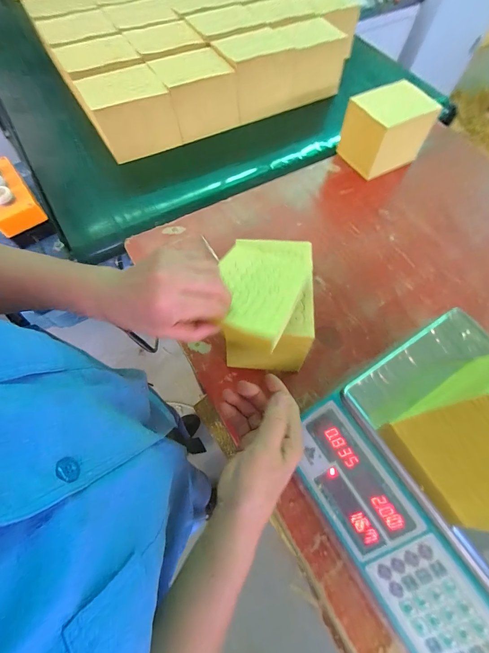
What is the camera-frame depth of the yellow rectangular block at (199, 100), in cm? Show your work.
Edges: (186, 51), (213, 134)
Real span across the view ≈ 20.5 cm
Span in pixels = sqrt((213 - 186)^2 + (134 - 51)^2) = 87 px
Focal length ≈ 280 px
Depth = focal length * real span / span in pixels = 280 * 20.5 / 87 = 66.0 cm
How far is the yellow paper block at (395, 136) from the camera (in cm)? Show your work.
Edges: (409, 82), (357, 172)
Real span across the view ≈ 23.8 cm
Span in pixels = sqrt((409 - 357)^2 + (172 - 82)^2) = 104 px
Depth = focal length * real span / span in pixels = 280 * 23.8 / 104 = 64.1 cm
